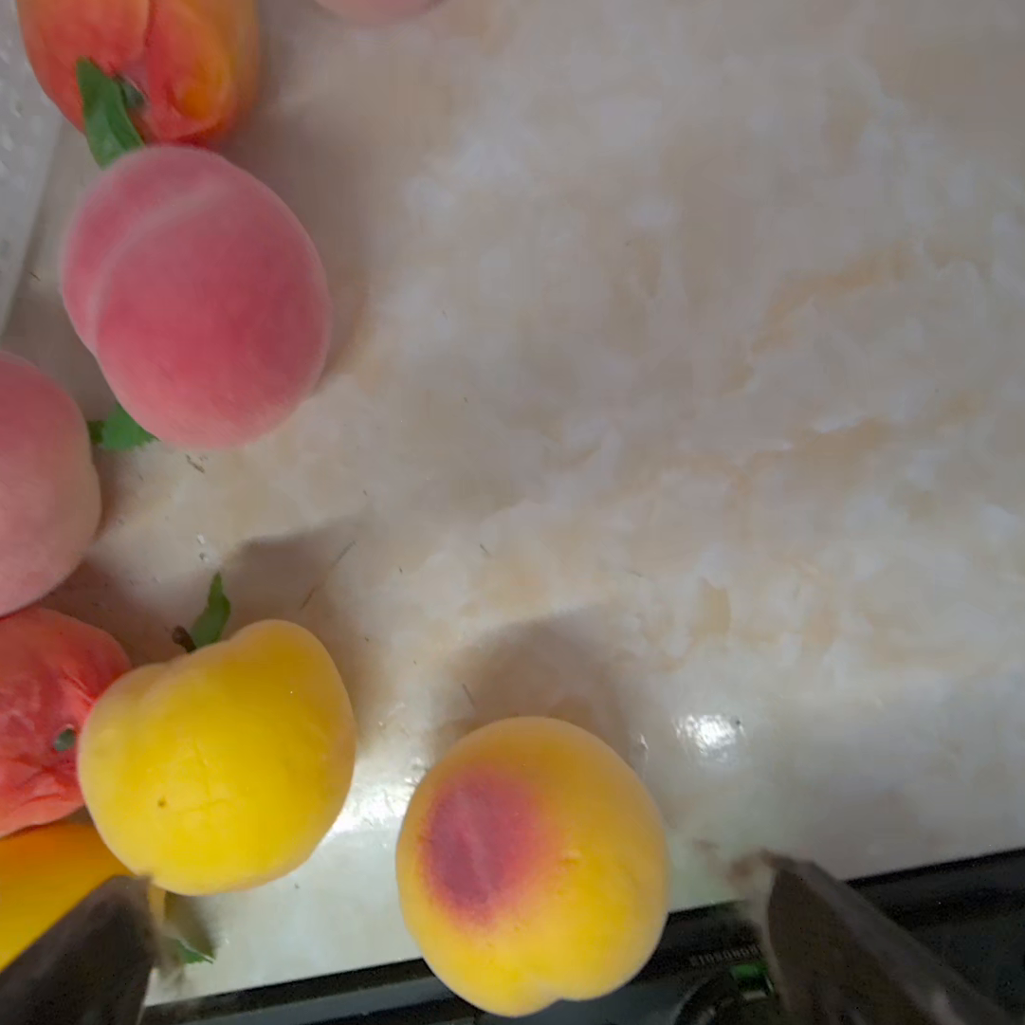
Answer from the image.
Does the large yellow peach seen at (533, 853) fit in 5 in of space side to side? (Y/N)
Y.
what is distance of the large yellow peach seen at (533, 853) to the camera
171 mm.
